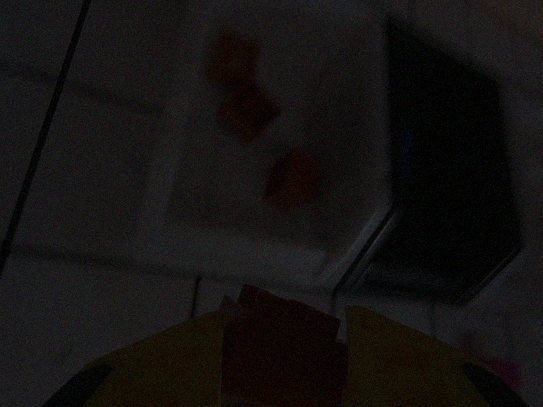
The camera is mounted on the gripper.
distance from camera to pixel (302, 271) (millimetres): 196
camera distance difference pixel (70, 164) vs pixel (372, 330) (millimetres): 112
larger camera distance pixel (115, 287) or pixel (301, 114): pixel (301, 114)
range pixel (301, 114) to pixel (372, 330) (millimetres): 215
